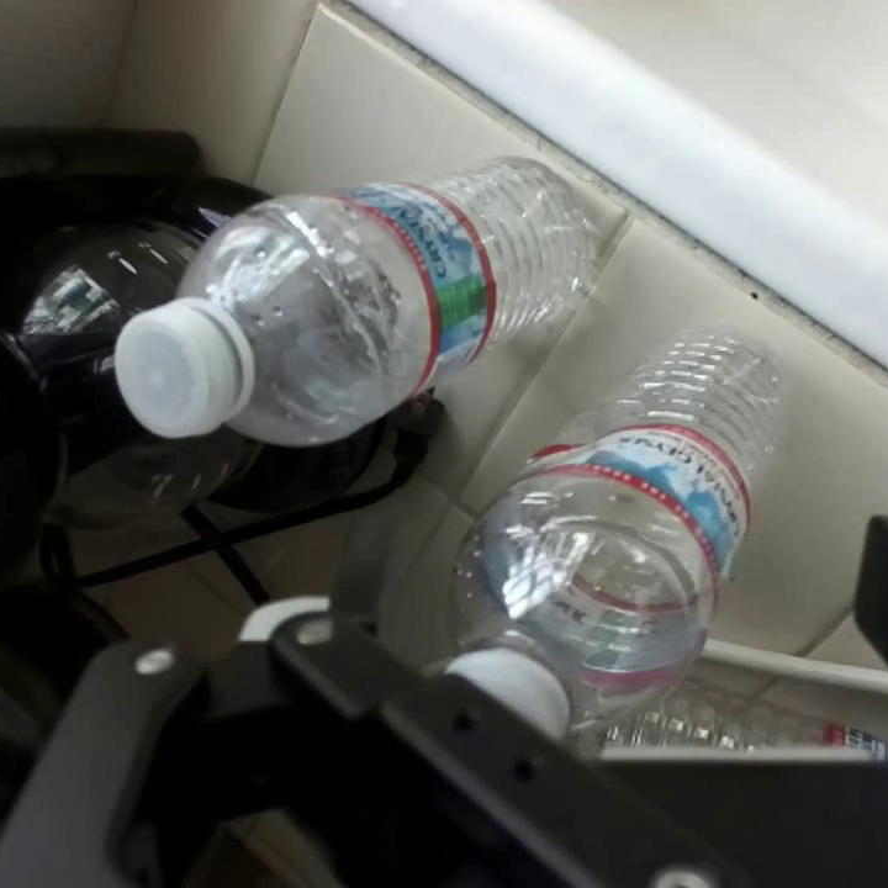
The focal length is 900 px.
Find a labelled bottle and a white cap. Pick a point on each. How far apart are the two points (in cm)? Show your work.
Labelled bottle: at (357, 287), depth ≈ 21.6 cm
White cap: at (181, 349), depth ≈ 19.1 cm
Gap in the image plane ≈ 3.9 cm
Depth gap = 21.6 - 19.1 = 2.5 cm
Distance = sqrt(gap in the image plane^2 + depth gap^2) = sqrt(3.9^2 + 2.5^2) = 4.6 cm
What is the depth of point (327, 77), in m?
0.373
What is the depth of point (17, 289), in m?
0.313
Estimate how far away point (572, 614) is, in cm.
21.1
